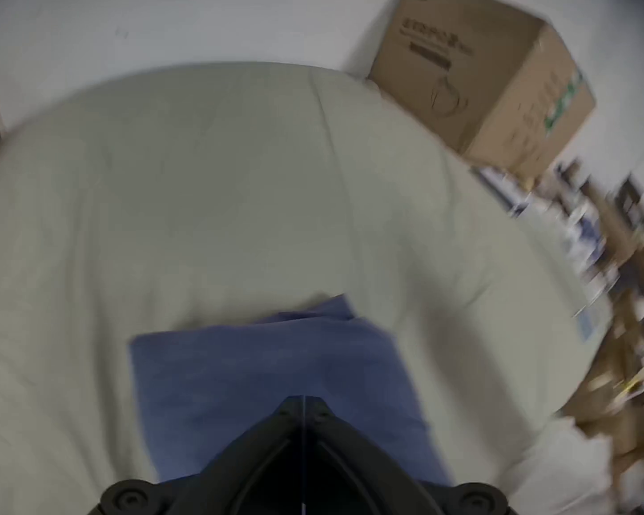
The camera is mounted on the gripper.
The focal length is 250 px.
Question: Which is the closer of the two, point column 348, row 275 or point column 299, row 383?
Answer: point column 299, row 383

Question: If you measured straight from point column 348, row 255 to point column 144, row 235 with a ruler, what would you get? [m]
Answer: 0.225

Question: Give me the depth of point column 319, row 66. [m]
Answer: 0.799

Question: From where the camera is, is point column 145, row 395 the more distant one compared to point column 348, row 255? Answer yes or no.
Answer: No

Question: Seen from the camera, which is farther off, point column 389, row 105 or point column 144, row 235?
Answer: point column 389, row 105

Question: Measure how far point column 348, row 275 and point column 319, row 66 are from each other. [m]
Answer: 0.925

